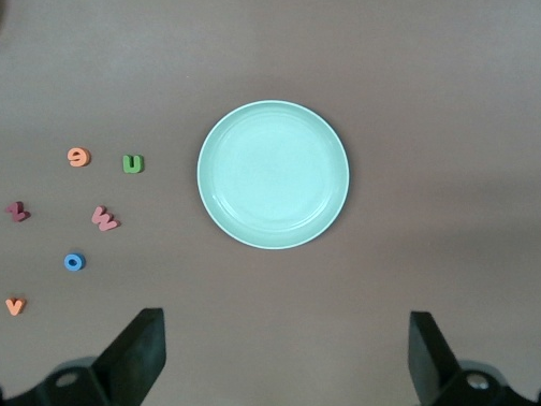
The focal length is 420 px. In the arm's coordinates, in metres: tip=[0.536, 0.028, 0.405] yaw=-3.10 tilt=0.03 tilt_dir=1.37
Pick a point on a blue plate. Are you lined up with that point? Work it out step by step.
Blue plate: at (274, 167)
Going straight down, the gripper lands at: (309, 168)
Gap right in the picture: about -0.048 m
Gap up in the picture: about 0.003 m
Picture right, in the arm's axes = (cos(yaw), sin(yaw)) = (cos(-3.10), sin(-3.10)) = (-0.999, -0.042)
Picture up, in the arm's axes = (-sin(yaw), cos(yaw)) = (0.042, -0.999)
Move = gap right * picture right + gap up * picture up = -0.048 * (-0.999, -0.042) + 0.003 * (0.042, -0.999) = (0.048, -0.001) m
New position = tip + move = (0.536, 0.028) + (0.048, -0.001) = (0.584, 0.027) m
Length of the move = sqrt(0.048^2 + (-0.001)^2) = 0.048 m
Lined up (within 0.02 m)? 0.048 >= 0.02, so no
